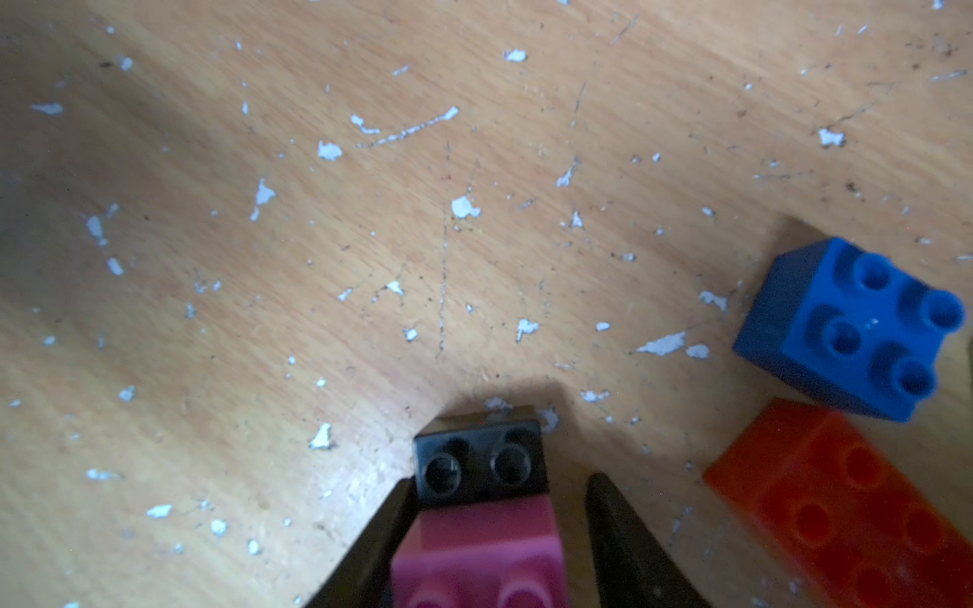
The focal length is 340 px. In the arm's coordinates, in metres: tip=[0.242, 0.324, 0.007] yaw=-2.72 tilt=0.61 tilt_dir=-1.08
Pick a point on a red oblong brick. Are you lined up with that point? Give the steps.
Red oblong brick: pixel (852, 500)
Where the gripper would land if it went straight down: (492, 495)
Gap right in the picture: about 0.082 m
Gap up in the picture: about 0.006 m
Picture right, in the arm's axes = (cos(yaw), sin(yaw)) = (cos(-2.72), sin(-2.72)) = (-0.912, -0.409)
Picture up, in the arm's axes = (-sin(yaw), cos(yaw)) = (0.409, -0.912)
Move = gap right * picture right + gap up * picture up = 0.082 * (-0.912, -0.409) + 0.006 * (0.409, -0.912) = (-0.072, -0.039) m
Target = tip + move = (0.242, 0.324) + (-0.072, -0.039) = (0.170, 0.285) m
Distance to move = sqrt((-0.072)^2 + (-0.039)^2) = 0.082 m
Lined up (within 0.02 m)? 0.082 >= 0.02, so no
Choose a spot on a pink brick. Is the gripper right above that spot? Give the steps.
Pink brick: pixel (480, 548)
Where the gripper would land if it went straight down: (492, 495)
Gap right in the picture: about -0.002 m
Gap up in the picture: about 0.003 m
Picture right, in the arm's axes = (cos(yaw), sin(yaw)) = (cos(-2.72), sin(-2.72)) = (-0.912, -0.409)
Picture up, in the arm's axes = (-sin(yaw), cos(yaw)) = (0.409, -0.912)
Move = gap right * picture right + gap up * picture up = -0.002 * (-0.912, -0.409) + 0.003 * (0.409, -0.912) = (0.003, -0.002) m
Target = tip + move = (0.242, 0.324) + (0.003, -0.002) = (0.245, 0.322) m
Distance to move = sqrt(0.003^2 + (-0.002)^2) = 0.004 m
Lined up (within 0.02 m)? 0.004 < 0.02, so yes
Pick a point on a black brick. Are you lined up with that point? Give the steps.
Black brick: pixel (480, 462)
Where the gripper would land if it went straight down: (492, 495)
Gap right in the picture: about -0.003 m
Gap up in the picture: about 0.012 m
Picture right, in the arm's axes = (cos(yaw), sin(yaw)) = (cos(-2.72), sin(-2.72)) = (-0.912, -0.409)
Picture up, in the arm's axes = (-sin(yaw), cos(yaw)) = (0.409, -0.912)
Move = gap right * picture right + gap up * picture up = -0.003 * (-0.912, -0.409) + 0.012 * (0.409, -0.912) = (0.008, -0.010) m
Target = tip + move = (0.242, 0.324) + (0.008, -0.010) = (0.250, 0.314) m
Distance to move = sqrt(0.008^2 + (-0.010)^2) = 0.013 m
Lined up (within 0.02 m)? 0.013 < 0.02, so yes
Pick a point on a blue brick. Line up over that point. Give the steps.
Blue brick: pixel (852, 325)
Where the gripper would land if it went straight down: (492, 495)
Gap right in the picture: about 0.082 m
Gap up in the picture: about 0.043 m
Picture right, in the arm's axes = (cos(yaw), sin(yaw)) = (cos(-2.72), sin(-2.72)) = (-0.912, -0.409)
Picture up, in the arm's axes = (-sin(yaw), cos(yaw)) = (0.409, -0.912)
Move = gap right * picture right + gap up * picture up = 0.082 * (-0.912, -0.409) + 0.043 * (0.409, -0.912) = (-0.057, -0.073) m
Target = tip + move = (0.242, 0.324) + (-0.057, -0.073) = (0.185, 0.251) m
Distance to move = sqrt((-0.057)^2 + (-0.073)^2) = 0.093 m
Already lined up (within 0.02 m)? 0.093 >= 0.02, so no
